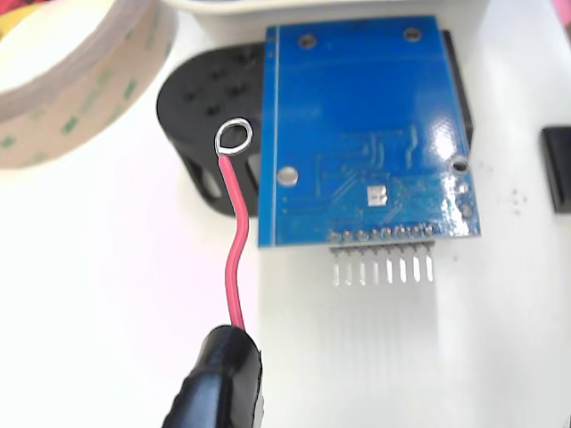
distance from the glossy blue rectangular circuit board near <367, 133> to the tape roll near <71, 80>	19.5 cm
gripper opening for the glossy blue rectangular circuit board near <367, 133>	8.7 cm
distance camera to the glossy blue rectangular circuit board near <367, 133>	25.8 cm
